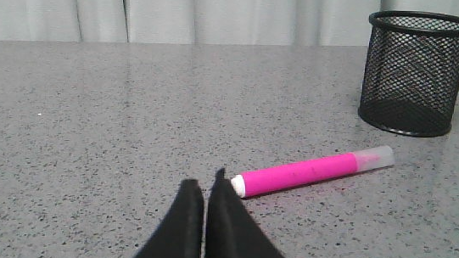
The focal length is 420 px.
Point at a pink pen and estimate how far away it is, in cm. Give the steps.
Location: (263, 181)
Edges: (310, 160), (314, 181)
Apparent size = √((314 - 310)² + (181 - 160)²) = 21 px
Physical size ≈ 1.5 cm
Depth = focal length · physical size / apparent size = 420 · 1.5 / 21 = 30.0 cm
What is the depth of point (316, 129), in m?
0.38
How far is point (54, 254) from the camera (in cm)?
23.3
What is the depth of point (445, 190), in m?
0.30
